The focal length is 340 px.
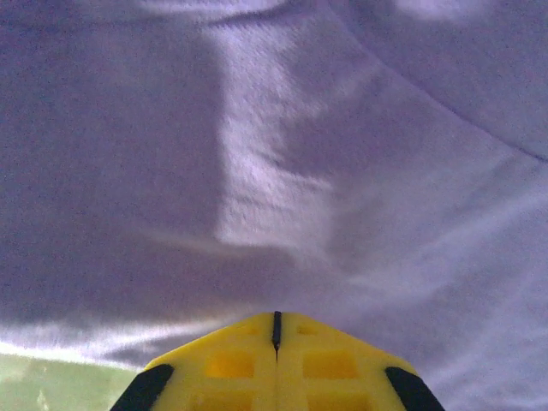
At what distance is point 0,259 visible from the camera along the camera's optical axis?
87 millimetres

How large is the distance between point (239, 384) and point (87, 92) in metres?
0.07

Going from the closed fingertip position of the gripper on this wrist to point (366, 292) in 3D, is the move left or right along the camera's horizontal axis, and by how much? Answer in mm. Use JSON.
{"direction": "right", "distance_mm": 29}

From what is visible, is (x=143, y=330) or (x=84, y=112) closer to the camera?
(x=84, y=112)

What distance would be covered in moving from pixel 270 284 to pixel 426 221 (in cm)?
5.0

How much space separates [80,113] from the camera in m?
0.07

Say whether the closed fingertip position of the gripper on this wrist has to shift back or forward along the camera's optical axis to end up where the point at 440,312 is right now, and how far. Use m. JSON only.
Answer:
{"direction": "forward", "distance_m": 0.023}

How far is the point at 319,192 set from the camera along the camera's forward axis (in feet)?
0.29

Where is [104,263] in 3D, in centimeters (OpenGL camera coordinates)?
(-4.6, -1.6, -9.1)

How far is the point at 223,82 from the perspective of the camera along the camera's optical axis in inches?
2.85

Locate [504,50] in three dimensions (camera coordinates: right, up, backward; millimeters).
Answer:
(53, 35, -77)

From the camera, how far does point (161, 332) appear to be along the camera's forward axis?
4.17 inches

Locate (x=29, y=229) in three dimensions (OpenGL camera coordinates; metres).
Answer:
(-0.061, -0.006, -0.084)

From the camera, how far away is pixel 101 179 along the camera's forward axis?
8.0 centimetres

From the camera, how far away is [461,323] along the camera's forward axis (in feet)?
0.40

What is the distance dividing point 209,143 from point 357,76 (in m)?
0.04

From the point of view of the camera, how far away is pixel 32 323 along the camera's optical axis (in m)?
0.10

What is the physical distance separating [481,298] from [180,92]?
11.8 centimetres

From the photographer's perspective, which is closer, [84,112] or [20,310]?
[84,112]

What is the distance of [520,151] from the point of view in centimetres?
9.0

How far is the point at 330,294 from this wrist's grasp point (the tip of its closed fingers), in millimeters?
21

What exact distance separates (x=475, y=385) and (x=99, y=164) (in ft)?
0.55

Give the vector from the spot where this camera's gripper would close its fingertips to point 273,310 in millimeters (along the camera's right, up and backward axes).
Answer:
(-1, -4, -12)

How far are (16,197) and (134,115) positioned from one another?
36mm

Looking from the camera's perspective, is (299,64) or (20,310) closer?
(299,64)
